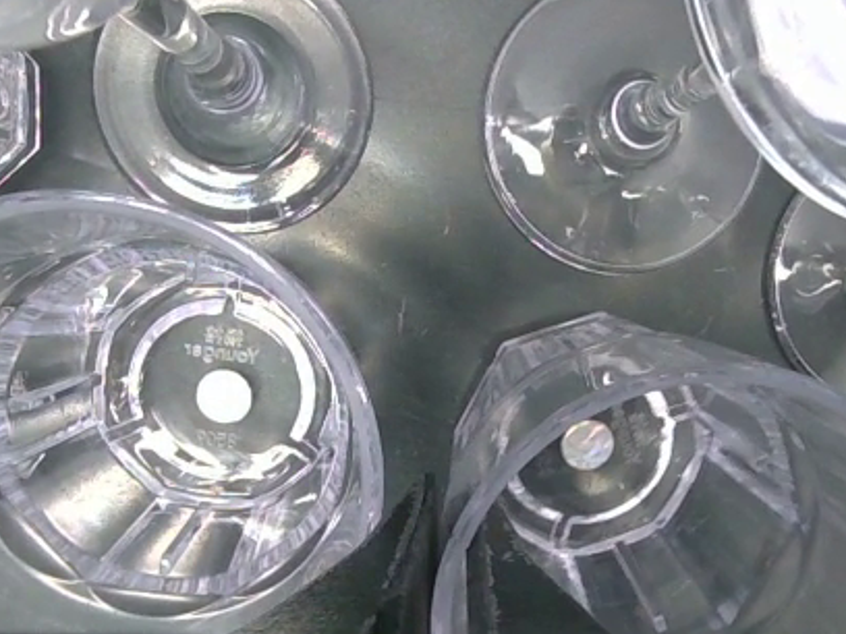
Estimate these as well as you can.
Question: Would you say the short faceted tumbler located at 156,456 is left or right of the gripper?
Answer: left

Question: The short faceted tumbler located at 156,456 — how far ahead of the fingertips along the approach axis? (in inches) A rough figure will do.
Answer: 1

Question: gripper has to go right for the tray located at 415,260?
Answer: No

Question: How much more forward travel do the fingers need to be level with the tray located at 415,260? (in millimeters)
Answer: 78

